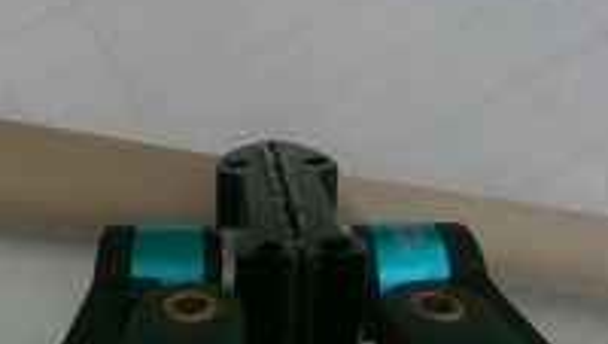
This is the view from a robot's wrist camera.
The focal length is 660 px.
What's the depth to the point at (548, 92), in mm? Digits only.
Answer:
144
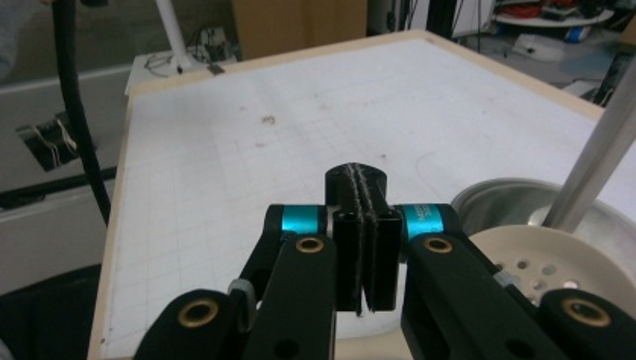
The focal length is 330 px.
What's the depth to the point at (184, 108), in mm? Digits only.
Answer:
456
